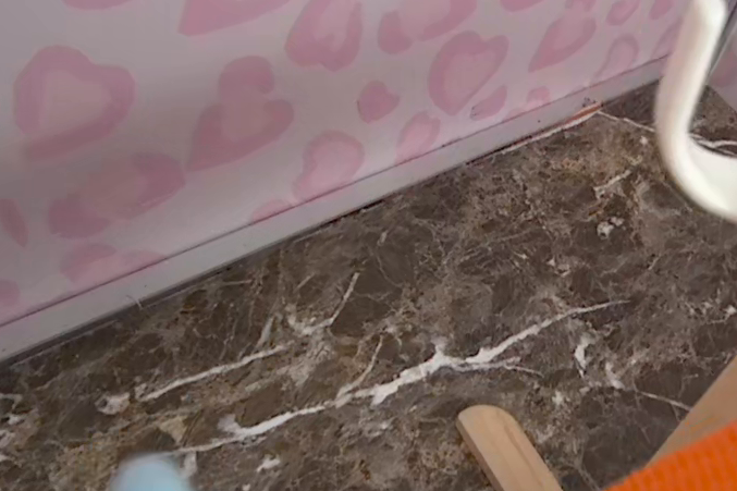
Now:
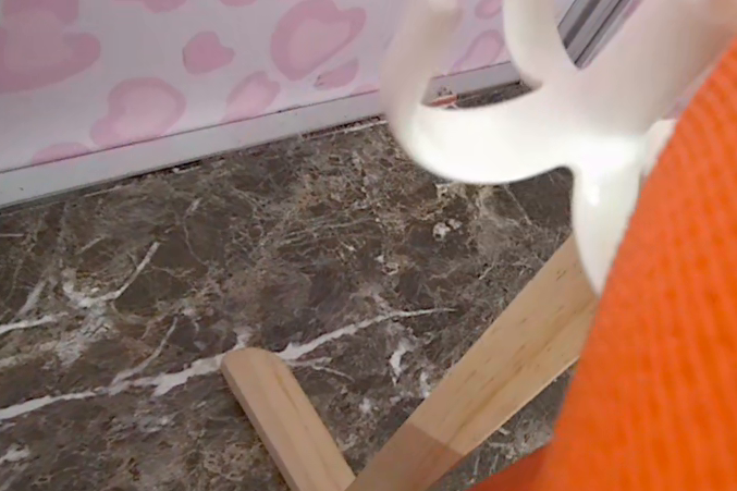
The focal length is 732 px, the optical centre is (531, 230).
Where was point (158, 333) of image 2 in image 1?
[368, 351]
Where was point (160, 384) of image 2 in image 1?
[376, 395]
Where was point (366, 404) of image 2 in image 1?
[558, 396]
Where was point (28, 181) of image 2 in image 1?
[251, 236]
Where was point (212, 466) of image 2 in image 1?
[430, 462]
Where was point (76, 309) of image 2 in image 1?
[300, 337]
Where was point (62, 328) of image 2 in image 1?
[292, 354]
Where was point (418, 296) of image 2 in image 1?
[592, 292]
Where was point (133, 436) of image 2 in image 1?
[360, 440]
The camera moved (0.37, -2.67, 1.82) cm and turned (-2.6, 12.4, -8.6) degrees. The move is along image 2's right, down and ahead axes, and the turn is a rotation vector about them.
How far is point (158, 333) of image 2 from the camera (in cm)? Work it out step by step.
In image 1: (368, 351)
Lens distortion: small, but non-square pixels can throw off triangulation
Depth ≈ 41.8 cm
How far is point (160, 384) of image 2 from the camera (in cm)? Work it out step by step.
In image 1: (376, 395)
Lens distortion: small, but non-square pixels can throw off triangulation
Depth ≈ 40.5 cm
